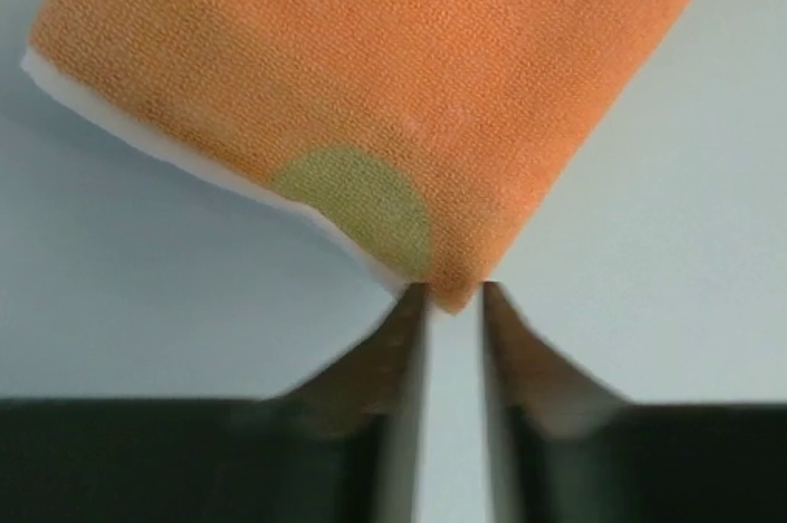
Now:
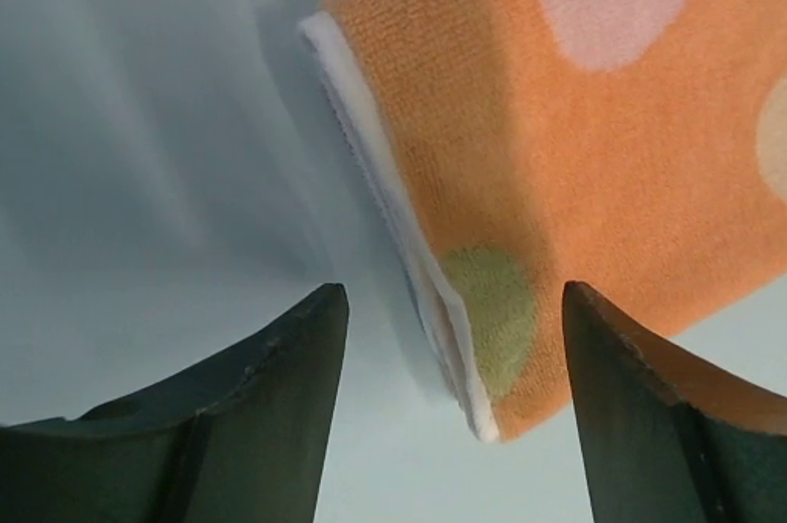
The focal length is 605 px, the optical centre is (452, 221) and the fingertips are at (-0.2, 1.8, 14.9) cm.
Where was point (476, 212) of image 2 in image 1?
[274, 127]
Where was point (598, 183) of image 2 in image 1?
[384, 28]
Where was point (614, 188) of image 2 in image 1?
[406, 22]
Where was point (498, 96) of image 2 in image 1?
[193, 20]
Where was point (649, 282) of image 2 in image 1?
[518, 90]
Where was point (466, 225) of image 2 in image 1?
[273, 143]
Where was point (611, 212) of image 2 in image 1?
[422, 47]
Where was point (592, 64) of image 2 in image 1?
out of view
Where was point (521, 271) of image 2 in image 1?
[367, 152]
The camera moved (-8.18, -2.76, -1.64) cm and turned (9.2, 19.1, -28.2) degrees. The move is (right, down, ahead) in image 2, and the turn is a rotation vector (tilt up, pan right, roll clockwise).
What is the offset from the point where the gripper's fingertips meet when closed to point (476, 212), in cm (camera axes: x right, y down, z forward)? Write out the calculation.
Match in image 1: (274, 127)
Lens distortion: small
Without the rotation = (274, 127) rotated by (-9.2, -19.1, 28.2) degrees = (93, 80)
Parallax in x = 93 - 476 = -383 px
Pixels from centre = 93 - 452 = -359 px
Depth = (focal length * move right - pixels from centre * move ahead) / parallax = (605 * (-8.18) - (-359) * (-1.64)) / (-383) = (-4948.9 - 588.76) / (-383) = -5537.66 / (-383) = 14.5 cm
Right of the camera = (x - centre x) * depth / focal length = (476 - 452) * 14.5 / 605 = 0.6 cm
Down from the camera = (y - centre y) * depth / focal length = (212 - 221) * 14.5 / 605 = -0.2 cm
Offset = (right, down, depth) - fingertips = (0.6, -0.2, 14.5) - (-0.2, 1.8, 14.9) = (0.8, -2.0, -0.4) cm
Would closing now pinch that exact spot? maybe
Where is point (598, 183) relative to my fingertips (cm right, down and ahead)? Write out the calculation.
Match in image 1: (384, 28)
Lens distortion: small
Without the rotation = (384, 28) rotated by (-9.2, -19.1, 28.2) degrees = (263, 59)
Parallax in x = 263 - 598 = -335 px
Pixels from centre = 263 - 452 = -189 px
Depth = (focal length * move right - pixels from centre * move ahead) / parallax = (605 * (-8.18) - (-189) * (-1.64)) / (-335) = (-4948.9 - 309.96) / (-335) = -5258.86 / (-335) = 15.7 cm
Right of the camera = (x - centre x) * depth / focal length = (598 - 452) * 15.7 / 605 = 3.8 cm
Down from the camera = (y - centre y) * depth / focal length = (183 - 221) * 15.7 / 605 = -1.0 cm
Offset = (right, down, depth) - fingertips = (3.8, -1.0, 15.7) - (-0.2, 1.8, 14.9) = (4.0, -2.8, 0.8) cm
Would closing now pinch that exact spot? no
